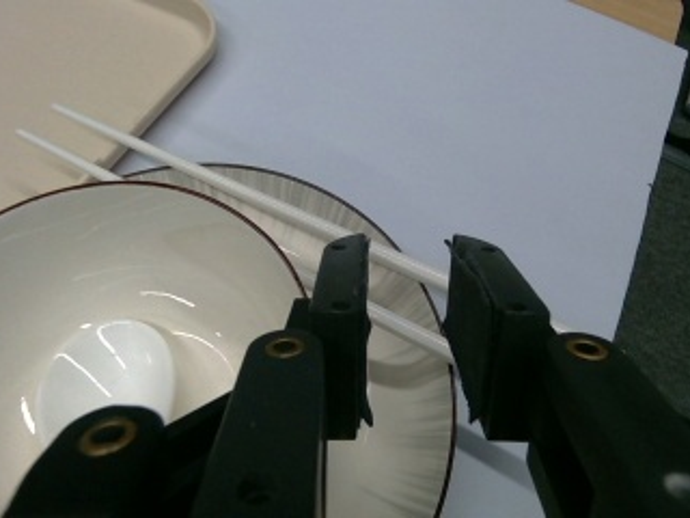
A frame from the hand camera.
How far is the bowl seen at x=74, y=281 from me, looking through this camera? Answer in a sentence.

The bowl seen at x=74, y=281 is at a depth of 6.2in.

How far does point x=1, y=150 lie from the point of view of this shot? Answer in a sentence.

Measured from the camera, point x=1, y=150 is 9.1in away.

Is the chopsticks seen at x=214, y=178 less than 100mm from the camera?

No

